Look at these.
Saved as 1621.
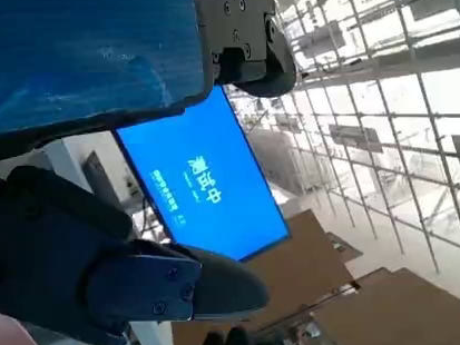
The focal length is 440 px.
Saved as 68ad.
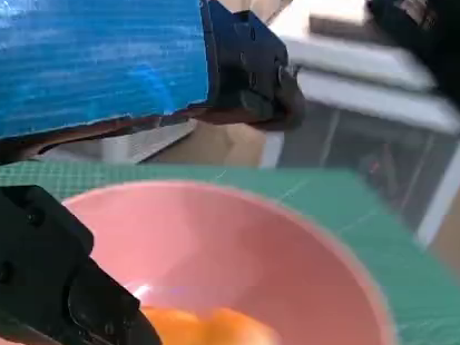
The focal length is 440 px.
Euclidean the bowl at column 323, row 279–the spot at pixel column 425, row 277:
0.20 m
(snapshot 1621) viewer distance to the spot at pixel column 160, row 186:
1.31 m
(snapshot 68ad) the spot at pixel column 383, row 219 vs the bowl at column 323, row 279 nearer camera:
The bowl at column 323, row 279
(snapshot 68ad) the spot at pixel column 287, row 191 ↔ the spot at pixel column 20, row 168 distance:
0.30 m
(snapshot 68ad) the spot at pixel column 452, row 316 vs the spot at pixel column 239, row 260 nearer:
The spot at pixel column 239, row 260
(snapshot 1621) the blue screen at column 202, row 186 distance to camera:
1.35 m
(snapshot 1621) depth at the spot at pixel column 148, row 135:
1.29 m
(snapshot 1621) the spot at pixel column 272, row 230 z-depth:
1.42 m
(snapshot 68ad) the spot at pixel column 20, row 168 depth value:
0.46 m
